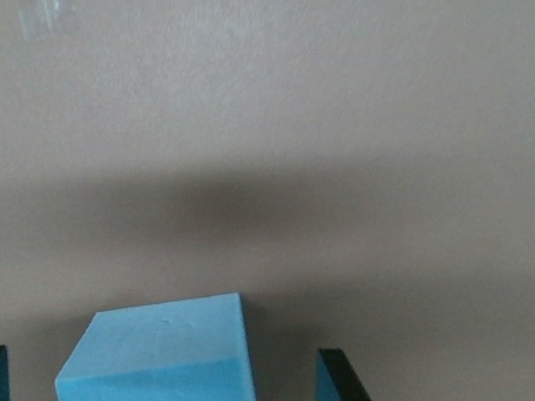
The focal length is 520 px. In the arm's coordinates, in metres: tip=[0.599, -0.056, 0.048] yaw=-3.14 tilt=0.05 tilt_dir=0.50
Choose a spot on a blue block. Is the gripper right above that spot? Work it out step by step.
Blue block: pixel (163, 388)
Spot straight below the gripper: (164, 359)
Offset right in the picture ~ 0.002 m
Offset up in the picture ~ 0.002 m
Picture right, in the arm's axes = (cos(yaw), sin(yaw)) = (cos(-3.14), sin(-3.14)) = (-1.000, -0.002)
Picture up, in the arm's axes = (-sin(yaw), cos(yaw)) = (0.002, -1.000)
Move = offset right * picture right + offset up * picture up = 0.002 * (-1.000, -0.002) + 0.002 * (0.002, -1.000) = (-0.002, -0.002) m
Goal = tip + move = (0.599, -0.056) + (-0.002, -0.002) = (0.597, -0.058) m
Distance to move = sqrt((-0.002)**2 + (-0.002)**2) = 0.003 m
Lined up (within 0.02 m)? 0.003 < 0.02, so yes
